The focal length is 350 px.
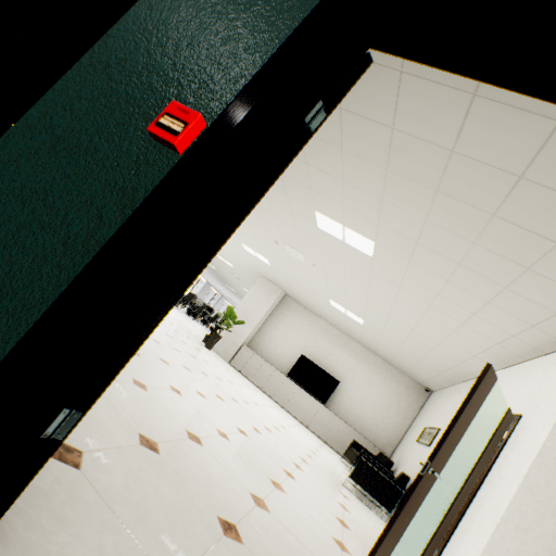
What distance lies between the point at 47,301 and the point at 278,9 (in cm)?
116

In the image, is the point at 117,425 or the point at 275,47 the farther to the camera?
the point at 117,425

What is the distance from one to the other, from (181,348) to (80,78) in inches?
253

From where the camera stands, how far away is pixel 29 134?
119cm

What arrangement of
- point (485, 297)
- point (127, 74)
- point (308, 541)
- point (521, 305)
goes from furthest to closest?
1. point (485, 297)
2. point (521, 305)
3. point (308, 541)
4. point (127, 74)

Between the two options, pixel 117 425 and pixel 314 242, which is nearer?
pixel 117 425

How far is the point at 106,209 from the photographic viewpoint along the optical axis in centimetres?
100

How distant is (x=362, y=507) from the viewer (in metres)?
5.25

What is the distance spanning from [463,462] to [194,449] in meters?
4.23

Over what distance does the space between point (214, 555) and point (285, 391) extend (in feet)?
29.2

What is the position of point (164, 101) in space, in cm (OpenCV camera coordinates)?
(-36, -56, 112)

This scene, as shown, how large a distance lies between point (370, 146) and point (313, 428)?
338 inches

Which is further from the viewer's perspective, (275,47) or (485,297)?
(485,297)

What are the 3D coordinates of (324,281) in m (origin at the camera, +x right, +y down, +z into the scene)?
(1.02, 0.10, 7.78)

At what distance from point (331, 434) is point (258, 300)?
4721 millimetres

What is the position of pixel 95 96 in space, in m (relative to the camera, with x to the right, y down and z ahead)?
(-0.63, -0.62, 1.20)

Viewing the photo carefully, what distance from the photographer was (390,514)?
5.47 meters

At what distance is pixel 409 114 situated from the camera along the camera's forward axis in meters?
2.67

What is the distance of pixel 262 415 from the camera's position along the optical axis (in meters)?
6.54

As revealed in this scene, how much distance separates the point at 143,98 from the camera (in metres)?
1.14

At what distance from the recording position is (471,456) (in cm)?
501

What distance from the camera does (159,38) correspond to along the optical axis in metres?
1.25

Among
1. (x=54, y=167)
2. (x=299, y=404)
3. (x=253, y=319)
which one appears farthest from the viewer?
(x=253, y=319)
